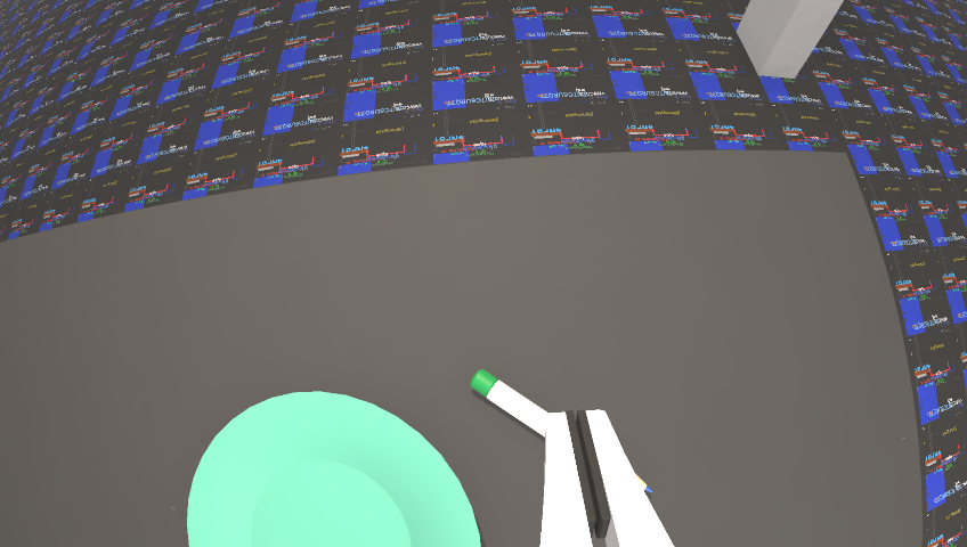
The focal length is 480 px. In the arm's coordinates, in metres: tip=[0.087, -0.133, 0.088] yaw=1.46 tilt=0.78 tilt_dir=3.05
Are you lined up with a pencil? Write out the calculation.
Pencil: pixel (515, 403)
Where the gripper would land if lowered vertically: (542, 427)
Error right in the image ~ -0.012 m
Error up in the image ~ 0.012 m
Image right, in the arm's axes = (cos(yaw), sin(yaw)) = (cos(1.46), sin(1.46)) = (0.111, 0.994)
Image up, in the arm's axes = (-sin(yaw), cos(yaw)) = (-0.994, 0.111)
Move = error right * image right + error up * image up = -0.012 * (0.111, 0.994) + 0.012 * (-0.994, 0.111) = (-0.013, -0.011) m
Target = tip + move = (0.087, -0.133) + (-0.013, -0.011) = (0.074, -0.144) m
Length of the move = sqrt((-0.013)**2 + (-0.011)**2) = 0.017 m
Lined up (within 0.02 m)? 0.017 < 0.02, so yes
